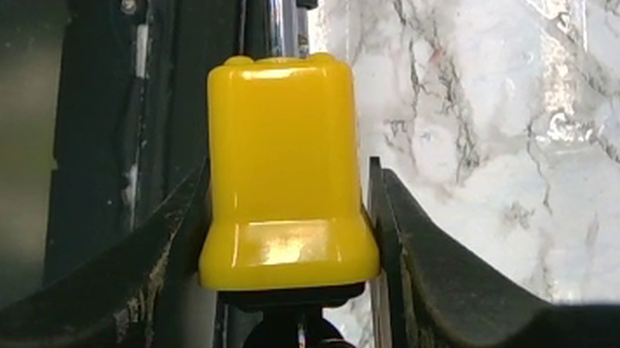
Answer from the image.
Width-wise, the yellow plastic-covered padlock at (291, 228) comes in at 0.02 m.
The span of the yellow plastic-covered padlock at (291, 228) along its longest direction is 0.03 m.
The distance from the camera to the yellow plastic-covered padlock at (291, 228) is 0.10 m.
